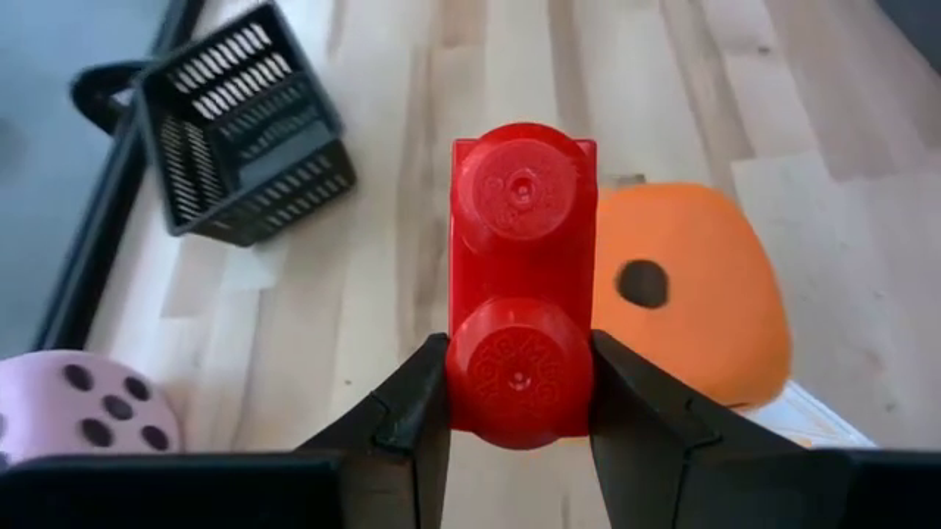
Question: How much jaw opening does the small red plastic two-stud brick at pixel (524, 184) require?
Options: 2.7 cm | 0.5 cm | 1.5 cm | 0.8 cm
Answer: 2.7 cm

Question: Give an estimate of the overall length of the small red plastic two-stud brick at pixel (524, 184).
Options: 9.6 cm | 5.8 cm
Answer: 5.8 cm

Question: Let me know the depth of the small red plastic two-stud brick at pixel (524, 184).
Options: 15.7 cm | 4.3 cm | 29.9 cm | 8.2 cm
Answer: 8.2 cm

